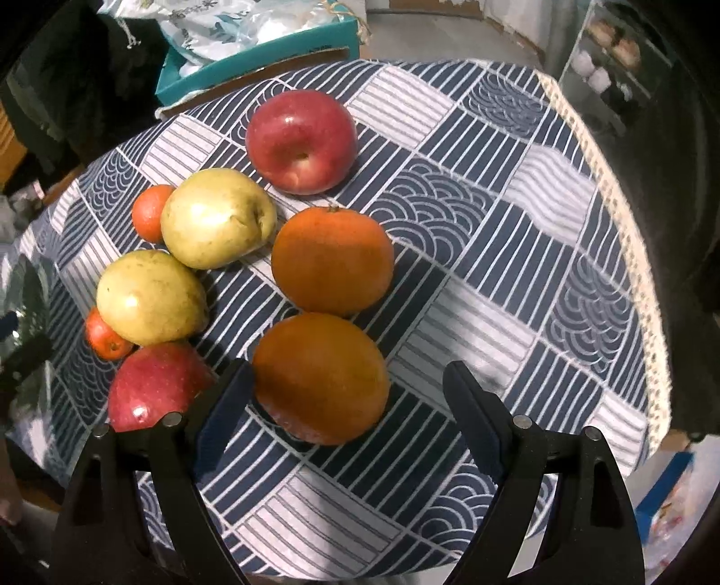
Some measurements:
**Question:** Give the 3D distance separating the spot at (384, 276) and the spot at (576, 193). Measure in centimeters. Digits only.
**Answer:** 18.0

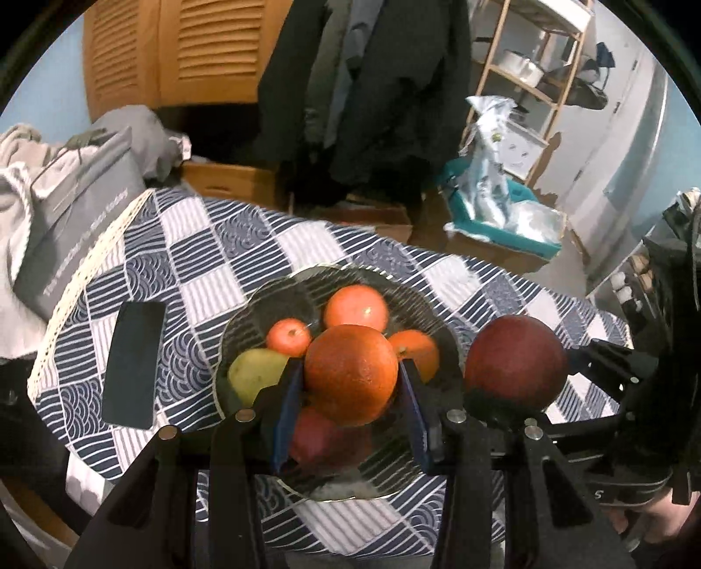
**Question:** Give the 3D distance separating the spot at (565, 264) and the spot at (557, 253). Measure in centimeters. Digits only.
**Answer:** 94.0

